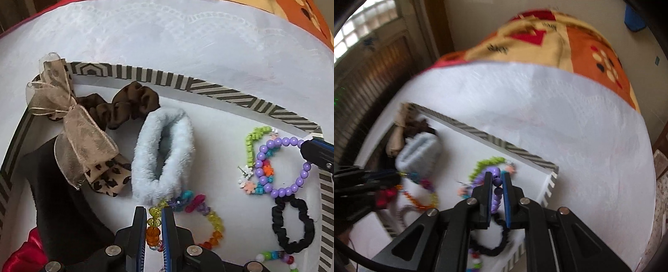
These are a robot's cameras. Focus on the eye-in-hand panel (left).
How do the brown satin scrunchie at column 119, row 104 and the spot at column 169, row 228 compare, which is closer to the camera? Answer in a sentence.
Measured from the camera, the closer of the brown satin scrunchie at column 119, row 104 and the spot at column 169, row 228 is the spot at column 169, row 228.
What is the depth value of the shallow striped-rim cardboard tray at column 218, row 89? Answer in a sentence.
The camera is separated from the shallow striped-rim cardboard tray at column 218, row 89 by 19.1 centimeters.
is the camera less than 30 centimeters away from the pale blue fluffy scrunchie at column 164, row 155
yes
Of the white-covered table at column 154, row 37 and the sheer beige leopard-print bow at column 81, row 136, which lies nearer to the camera? Answer in a sentence.
Between the white-covered table at column 154, row 37 and the sheer beige leopard-print bow at column 81, row 136, the one closer to the camera is the sheer beige leopard-print bow.
